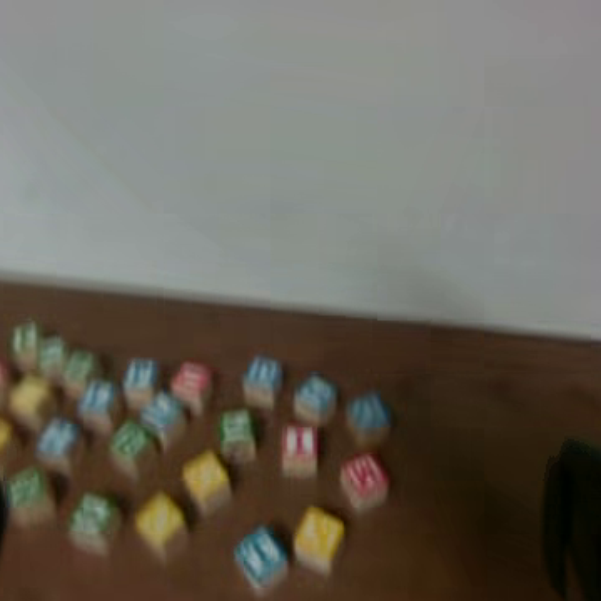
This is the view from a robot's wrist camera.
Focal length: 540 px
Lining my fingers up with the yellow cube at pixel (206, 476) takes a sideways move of 5.2 centimetres to the left.
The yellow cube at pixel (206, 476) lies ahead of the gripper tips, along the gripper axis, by 28.4 centimetres.
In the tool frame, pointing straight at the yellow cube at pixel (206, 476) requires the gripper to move down.
